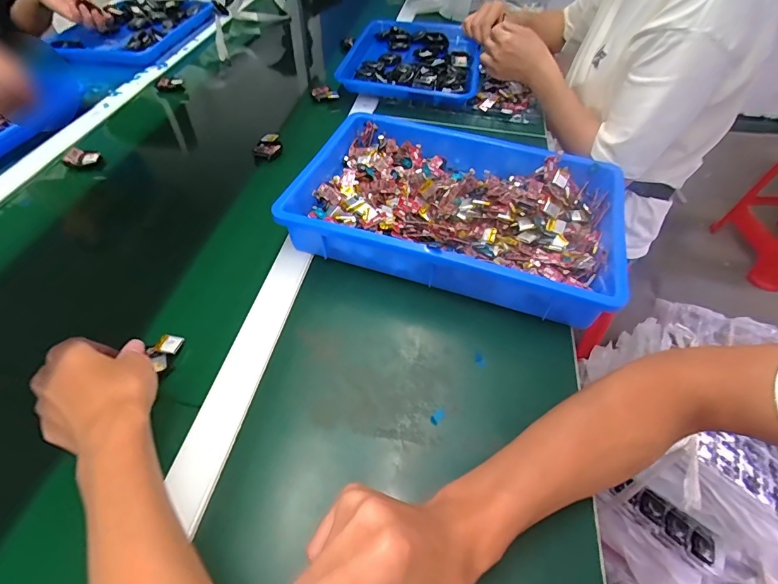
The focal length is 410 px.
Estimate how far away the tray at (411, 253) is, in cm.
51.1
